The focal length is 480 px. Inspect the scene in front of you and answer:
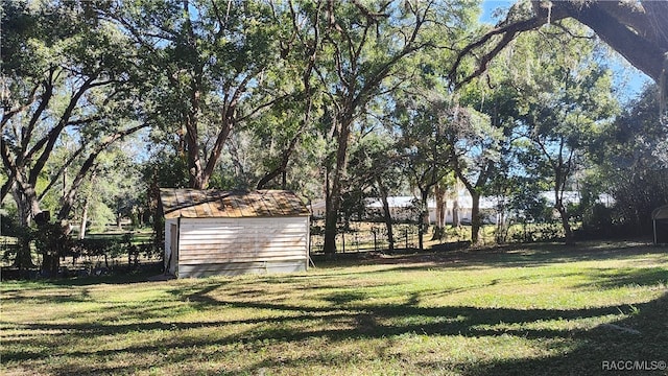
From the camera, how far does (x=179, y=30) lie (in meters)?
15.6

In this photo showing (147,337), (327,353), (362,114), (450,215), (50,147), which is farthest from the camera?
(450,215)

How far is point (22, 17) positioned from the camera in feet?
44.3

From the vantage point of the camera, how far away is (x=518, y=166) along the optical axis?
979 inches

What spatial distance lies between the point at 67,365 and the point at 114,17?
1298 centimetres

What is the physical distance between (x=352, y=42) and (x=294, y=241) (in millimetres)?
8771

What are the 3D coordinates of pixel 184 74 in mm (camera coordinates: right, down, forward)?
(-4981, -3766, 15867)

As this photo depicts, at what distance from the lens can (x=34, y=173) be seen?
18609 millimetres

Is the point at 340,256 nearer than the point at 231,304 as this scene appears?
No

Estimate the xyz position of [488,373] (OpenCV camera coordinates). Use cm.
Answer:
(141, 168, 434)

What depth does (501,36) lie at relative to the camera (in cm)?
829

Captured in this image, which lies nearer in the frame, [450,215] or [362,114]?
[362,114]

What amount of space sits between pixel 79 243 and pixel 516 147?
20.6 metres

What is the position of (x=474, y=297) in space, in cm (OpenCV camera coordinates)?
(241, 187, 819)

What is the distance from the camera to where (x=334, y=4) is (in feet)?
53.6

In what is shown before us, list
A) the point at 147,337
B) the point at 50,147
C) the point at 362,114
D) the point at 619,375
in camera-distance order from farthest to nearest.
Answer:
1. the point at 362,114
2. the point at 50,147
3. the point at 147,337
4. the point at 619,375

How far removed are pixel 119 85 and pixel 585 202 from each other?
22766mm

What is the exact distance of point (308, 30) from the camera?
18.3 metres

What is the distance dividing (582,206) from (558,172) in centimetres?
359

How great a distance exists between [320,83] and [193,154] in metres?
6.07

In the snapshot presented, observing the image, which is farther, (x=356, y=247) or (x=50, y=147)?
(x=356, y=247)

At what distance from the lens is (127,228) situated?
6050 cm

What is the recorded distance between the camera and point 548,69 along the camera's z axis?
778 inches
